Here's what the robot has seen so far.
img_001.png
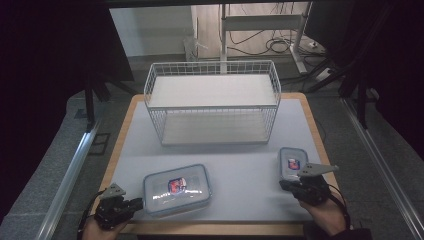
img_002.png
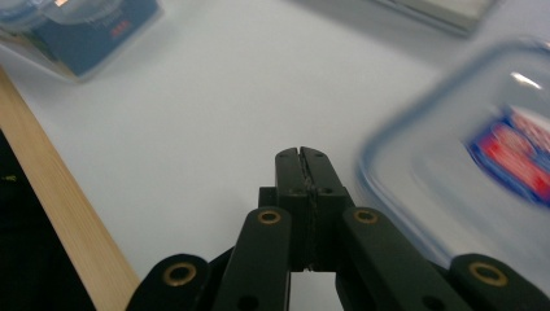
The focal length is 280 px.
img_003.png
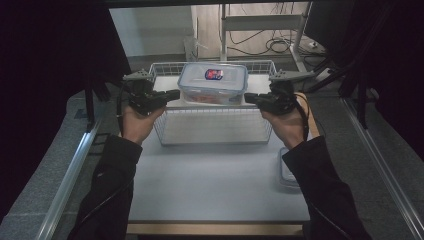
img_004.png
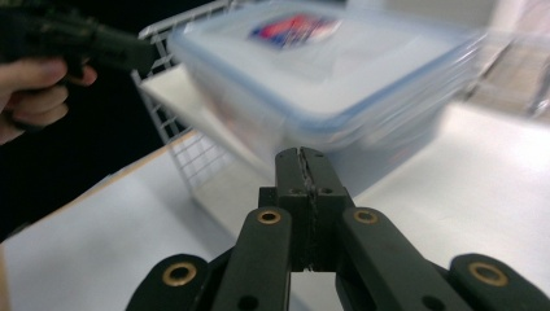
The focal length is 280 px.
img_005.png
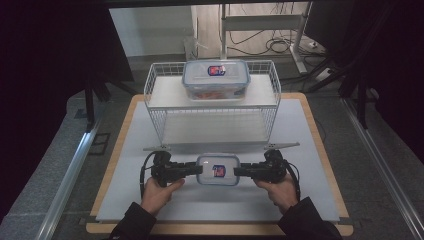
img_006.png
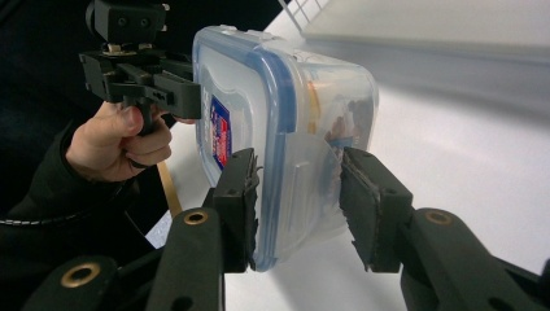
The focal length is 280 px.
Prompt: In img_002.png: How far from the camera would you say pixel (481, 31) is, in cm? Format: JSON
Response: {"value_cm": 21.3}

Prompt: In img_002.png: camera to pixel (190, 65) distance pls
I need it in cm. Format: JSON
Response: {"value_cm": 23.4}

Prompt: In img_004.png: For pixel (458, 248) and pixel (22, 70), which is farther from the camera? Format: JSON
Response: {"value": "pixel (458, 248)"}

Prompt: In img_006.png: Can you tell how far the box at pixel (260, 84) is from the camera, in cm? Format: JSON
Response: {"value_cm": 9.3}

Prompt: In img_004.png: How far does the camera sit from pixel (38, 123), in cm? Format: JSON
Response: {"value_cm": 26.0}

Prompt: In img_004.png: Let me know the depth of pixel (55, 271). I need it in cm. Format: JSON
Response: {"value_cm": 39.3}

